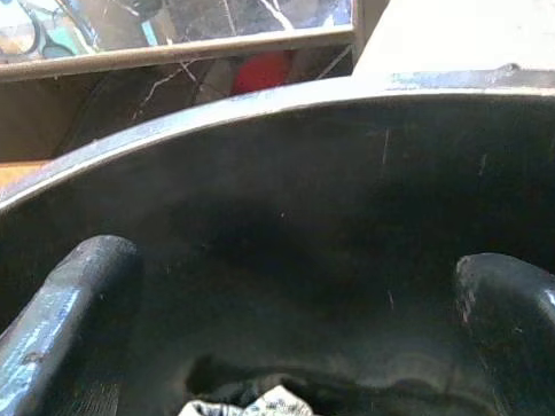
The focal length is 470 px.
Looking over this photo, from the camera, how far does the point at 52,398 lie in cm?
6.0

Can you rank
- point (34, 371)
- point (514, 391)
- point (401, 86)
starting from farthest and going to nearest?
point (401, 86), point (514, 391), point (34, 371)

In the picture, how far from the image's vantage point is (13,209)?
121 mm

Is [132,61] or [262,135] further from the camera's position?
[132,61]

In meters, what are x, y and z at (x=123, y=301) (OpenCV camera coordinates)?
(-0.028, 0.017, 0.084)

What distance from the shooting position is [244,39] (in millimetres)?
281

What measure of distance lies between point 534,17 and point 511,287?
100mm

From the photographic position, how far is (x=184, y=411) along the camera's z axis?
0.750 feet

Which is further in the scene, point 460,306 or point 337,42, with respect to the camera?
point 337,42

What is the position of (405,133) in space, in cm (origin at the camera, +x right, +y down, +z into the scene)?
(3.5, -2.1, 12.9)

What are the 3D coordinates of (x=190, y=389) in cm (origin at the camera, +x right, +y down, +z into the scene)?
(-4.2, 8.6, 22.5)

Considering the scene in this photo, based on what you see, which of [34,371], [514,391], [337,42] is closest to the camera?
[34,371]

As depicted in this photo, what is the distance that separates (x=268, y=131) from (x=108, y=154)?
0.046 metres

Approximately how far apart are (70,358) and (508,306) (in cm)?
7.2

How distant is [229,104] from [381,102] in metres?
0.043

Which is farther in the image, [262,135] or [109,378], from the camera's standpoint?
[262,135]

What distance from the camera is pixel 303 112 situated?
5.08 inches

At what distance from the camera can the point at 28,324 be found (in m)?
0.064

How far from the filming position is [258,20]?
0.288m

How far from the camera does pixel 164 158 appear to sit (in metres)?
0.135

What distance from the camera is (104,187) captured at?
13.3 centimetres

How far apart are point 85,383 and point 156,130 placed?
7.9 cm

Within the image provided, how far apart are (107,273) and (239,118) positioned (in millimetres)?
65
